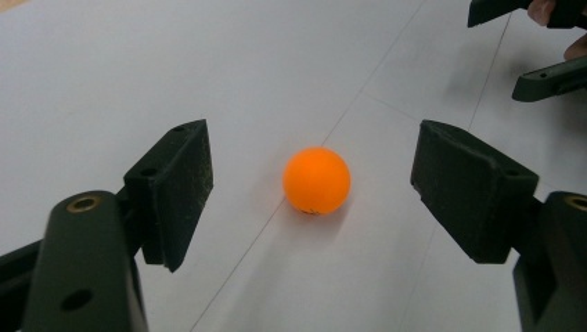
Q1. Distance of the orange ball at (316,174) from the lens?
A1. About 6.4in

Q2. Test: the orange ball at (316,174) width greater than 3in?
A2. No

